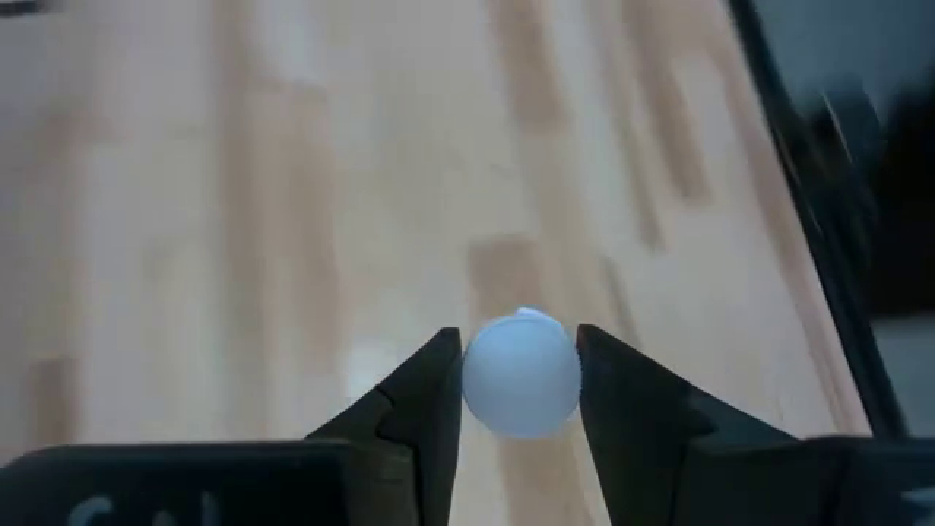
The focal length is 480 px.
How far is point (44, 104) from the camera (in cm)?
34.8
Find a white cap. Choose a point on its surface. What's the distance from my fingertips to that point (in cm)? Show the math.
Where the fingertips would meet: pixel (516, 350), depth ≈ 11.0 cm
White cap: pixel (520, 373), depth ≈ 9.6 cm
Forward = object depth − fingertip depth = 9.6 − 11.0 = -1.4 cm
Right of the fingertips ≈ 0.0 cm
Down from the fingertips ≈ 0.2 cm
Total distance = √(forward² + right² + down²) = √((-1.4)² + 0.0² + 0.2²) = 1.4 cm
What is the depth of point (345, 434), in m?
0.060
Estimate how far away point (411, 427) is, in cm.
6.2
